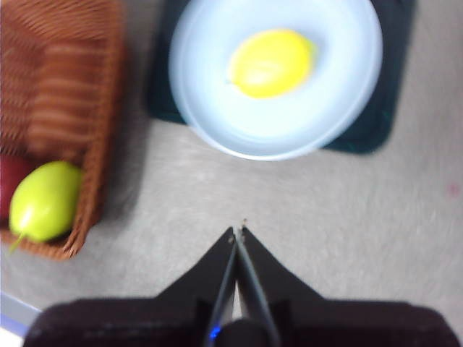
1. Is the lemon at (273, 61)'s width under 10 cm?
Yes
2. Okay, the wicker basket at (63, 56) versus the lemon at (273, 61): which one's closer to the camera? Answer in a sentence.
The wicker basket at (63, 56) and the lemon at (273, 61) differ in depth, and the closer of them is the lemon.
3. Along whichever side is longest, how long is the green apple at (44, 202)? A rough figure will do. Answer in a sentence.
The longest side of the green apple at (44, 202) is approximately 8 cm.
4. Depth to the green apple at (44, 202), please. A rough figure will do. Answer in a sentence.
By my estimate, the green apple at (44, 202) is 32 cm from the camera.
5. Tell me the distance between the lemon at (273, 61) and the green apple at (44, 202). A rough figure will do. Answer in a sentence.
The distance separating the lemon at (273, 61) and the green apple at (44, 202) is roughly 26 cm.
